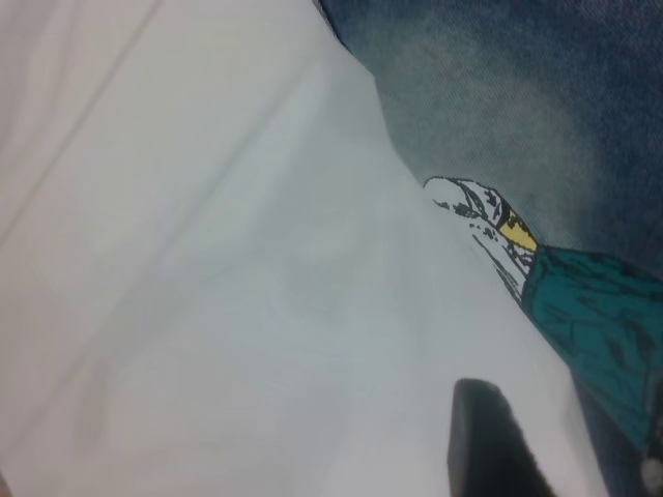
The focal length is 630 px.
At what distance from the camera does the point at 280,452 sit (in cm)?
27.5

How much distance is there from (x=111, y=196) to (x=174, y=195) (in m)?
0.043

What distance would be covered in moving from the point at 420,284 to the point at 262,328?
7.8 cm

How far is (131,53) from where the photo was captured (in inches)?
13.89

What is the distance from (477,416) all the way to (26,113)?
0.362 m

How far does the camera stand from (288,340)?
282mm

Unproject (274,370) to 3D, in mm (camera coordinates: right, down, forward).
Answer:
(-23, 52, 283)

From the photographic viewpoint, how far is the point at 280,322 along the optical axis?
0.285 metres

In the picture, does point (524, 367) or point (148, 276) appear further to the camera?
point (148, 276)

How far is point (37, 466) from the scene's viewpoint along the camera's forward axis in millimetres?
337

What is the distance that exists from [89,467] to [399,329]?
0.180 metres

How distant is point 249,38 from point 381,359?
0.174 meters

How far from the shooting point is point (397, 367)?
0.256m

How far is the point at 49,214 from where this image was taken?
1.184 feet

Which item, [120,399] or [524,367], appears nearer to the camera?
[524,367]

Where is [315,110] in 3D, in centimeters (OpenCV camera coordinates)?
(-0.5, -6.7, 29.2)

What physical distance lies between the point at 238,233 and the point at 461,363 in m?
0.123

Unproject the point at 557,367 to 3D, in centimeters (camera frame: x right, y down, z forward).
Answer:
(8.4, 4.1, 23.0)

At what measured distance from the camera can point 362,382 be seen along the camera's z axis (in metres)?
0.263

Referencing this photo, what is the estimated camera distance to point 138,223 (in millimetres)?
331
